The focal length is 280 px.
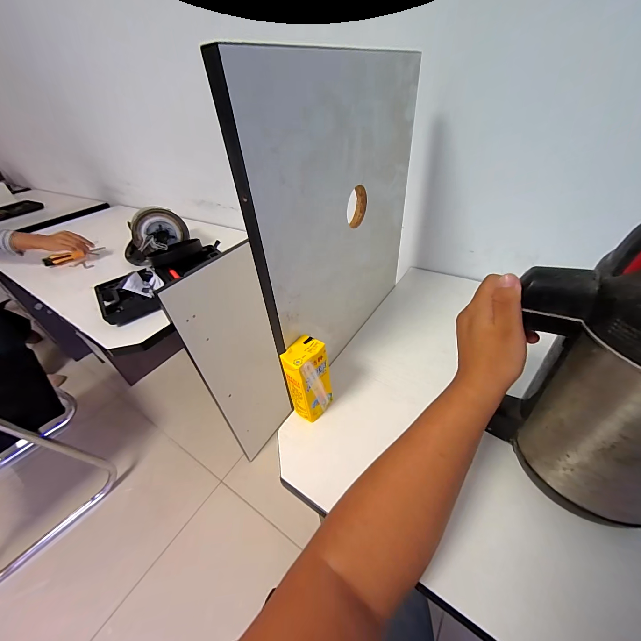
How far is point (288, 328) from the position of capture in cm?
36.6

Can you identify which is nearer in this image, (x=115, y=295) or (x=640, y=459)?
(x=640, y=459)

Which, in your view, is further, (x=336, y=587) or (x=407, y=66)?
(x=407, y=66)

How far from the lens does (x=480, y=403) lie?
0.251 meters

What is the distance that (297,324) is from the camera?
38.1 cm

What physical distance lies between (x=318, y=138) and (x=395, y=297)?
446 mm

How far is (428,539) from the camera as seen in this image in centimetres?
23.5

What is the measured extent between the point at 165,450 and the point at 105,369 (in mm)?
797

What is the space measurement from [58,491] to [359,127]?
1.645 m

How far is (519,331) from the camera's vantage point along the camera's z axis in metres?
0.241

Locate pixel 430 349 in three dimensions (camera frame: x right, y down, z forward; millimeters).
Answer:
(199, 53, 507)

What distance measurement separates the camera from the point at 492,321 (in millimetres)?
250

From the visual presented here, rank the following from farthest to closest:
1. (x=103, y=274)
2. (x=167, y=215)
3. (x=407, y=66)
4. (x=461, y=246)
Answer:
(x=103, y=274), (x=167, y=215), (x=461, y=246), (x=407, y=66)

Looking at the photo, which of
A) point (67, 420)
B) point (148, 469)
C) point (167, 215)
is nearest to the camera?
point (167, 215)

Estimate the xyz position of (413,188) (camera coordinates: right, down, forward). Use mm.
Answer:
(218, -310, 656)

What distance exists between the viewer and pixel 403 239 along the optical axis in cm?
73.5

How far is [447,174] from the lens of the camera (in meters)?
0.607

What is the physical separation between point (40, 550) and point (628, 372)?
1627mm

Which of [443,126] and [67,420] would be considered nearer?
[443,126]

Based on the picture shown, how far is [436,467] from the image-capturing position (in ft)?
0.787

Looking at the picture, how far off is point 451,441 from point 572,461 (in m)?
0.131

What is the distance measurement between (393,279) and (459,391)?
45.2 cm

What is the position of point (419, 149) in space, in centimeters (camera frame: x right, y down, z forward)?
(21.5, -37.0, 60.4)
